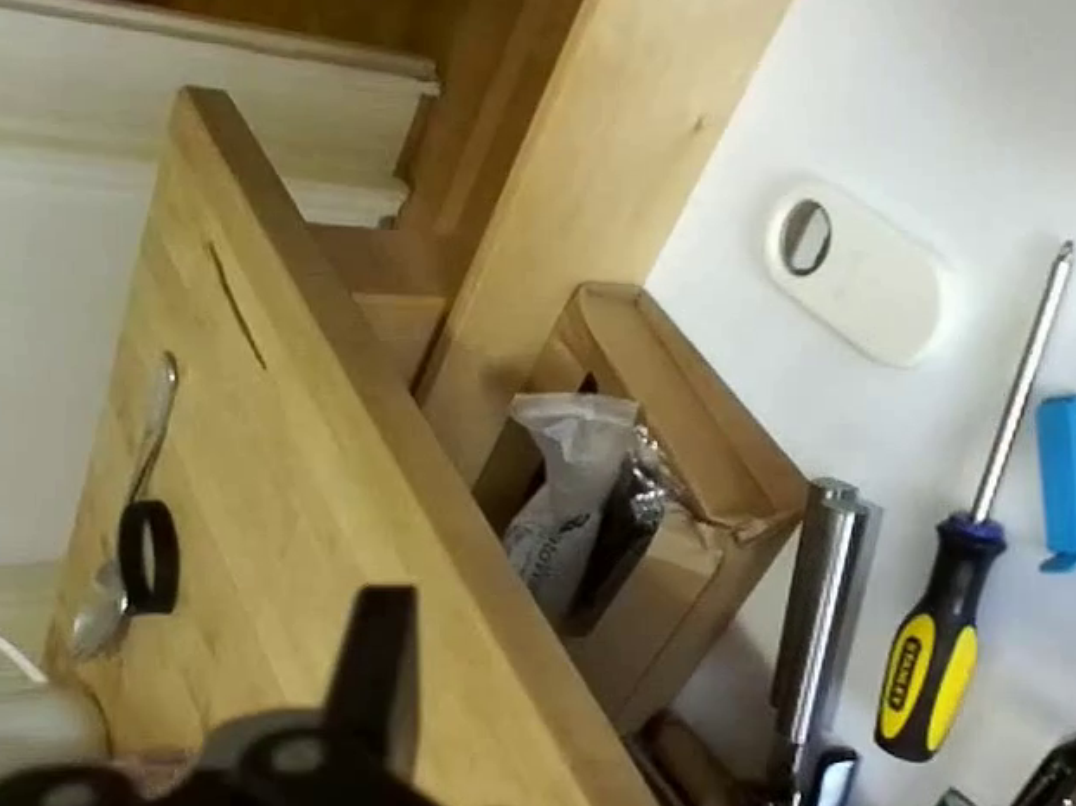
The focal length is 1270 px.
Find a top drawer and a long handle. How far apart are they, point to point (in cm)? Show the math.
Top drawer: at (319, 498), depth ≈ 48.9 cm
Long handle: at (933, 646), depth ≈ 48.4 cm
Difference in the image plane ≈ 24.1 cm
Depth difference = 48.9 - 48.4 = 0.5 cm
Total distance = √(difference in the image plane² + depth difference²) = √(24.1² + 0.5²) = 24.1 cm
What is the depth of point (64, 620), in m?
0.805
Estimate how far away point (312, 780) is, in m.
0.112
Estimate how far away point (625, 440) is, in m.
0.552
